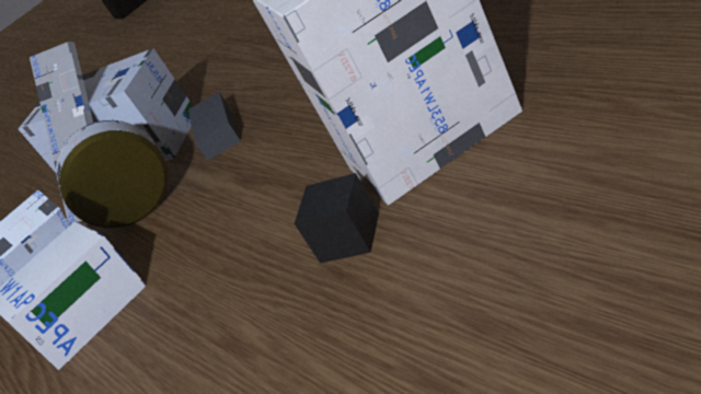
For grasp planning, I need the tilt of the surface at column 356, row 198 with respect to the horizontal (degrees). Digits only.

90

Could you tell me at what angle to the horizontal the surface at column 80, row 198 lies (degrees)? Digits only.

90

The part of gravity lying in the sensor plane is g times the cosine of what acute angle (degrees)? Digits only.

33

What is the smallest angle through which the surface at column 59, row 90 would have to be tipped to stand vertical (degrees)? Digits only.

38

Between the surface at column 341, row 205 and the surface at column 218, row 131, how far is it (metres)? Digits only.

0.232

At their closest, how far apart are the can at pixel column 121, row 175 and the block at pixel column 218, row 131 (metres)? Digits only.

0.031

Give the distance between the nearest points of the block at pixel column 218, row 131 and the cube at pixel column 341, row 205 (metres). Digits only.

0.186

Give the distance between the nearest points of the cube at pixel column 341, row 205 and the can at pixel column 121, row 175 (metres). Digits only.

0.180

